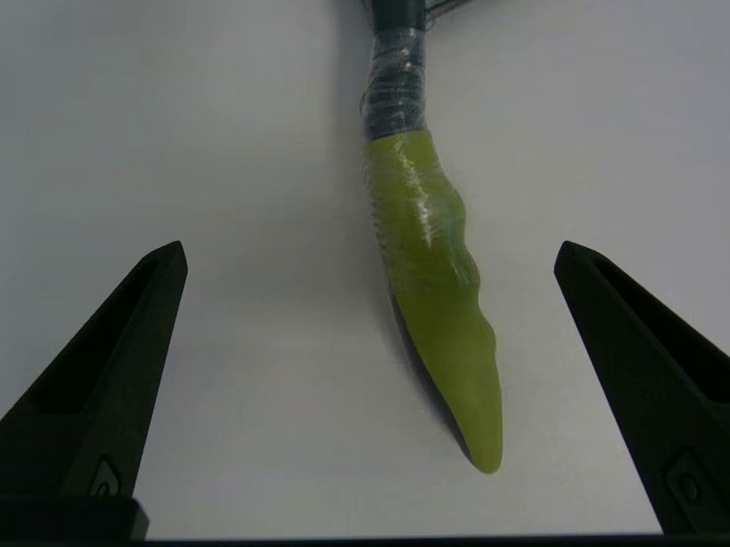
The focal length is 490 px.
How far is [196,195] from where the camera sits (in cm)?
18.6

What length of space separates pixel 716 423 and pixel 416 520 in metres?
0.145

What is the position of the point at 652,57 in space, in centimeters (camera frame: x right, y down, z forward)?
(10.1, -7.6, 17.7)

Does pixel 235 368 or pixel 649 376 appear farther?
pixel 235 368

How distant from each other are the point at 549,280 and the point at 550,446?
0.206ft

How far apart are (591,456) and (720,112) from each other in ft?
0.432

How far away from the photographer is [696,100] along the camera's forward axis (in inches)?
6.99

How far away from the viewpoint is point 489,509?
190 millimetres

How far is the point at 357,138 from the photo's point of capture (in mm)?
182

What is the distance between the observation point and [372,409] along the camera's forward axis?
18.9cm

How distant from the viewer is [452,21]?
0.179 metres

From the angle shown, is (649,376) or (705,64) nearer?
(649,376)

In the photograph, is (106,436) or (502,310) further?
(502,310)

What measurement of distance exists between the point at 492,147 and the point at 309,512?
0.157 m

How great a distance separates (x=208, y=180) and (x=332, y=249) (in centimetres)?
5.4

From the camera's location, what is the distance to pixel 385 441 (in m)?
0.190

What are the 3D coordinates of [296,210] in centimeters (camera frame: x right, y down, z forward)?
(-2.6, -2.4, 18.5)

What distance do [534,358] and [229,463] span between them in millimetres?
126

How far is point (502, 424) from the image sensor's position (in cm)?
16.9

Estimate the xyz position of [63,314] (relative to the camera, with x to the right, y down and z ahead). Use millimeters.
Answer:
(-122, 16, 191)

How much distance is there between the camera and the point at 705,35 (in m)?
0.176
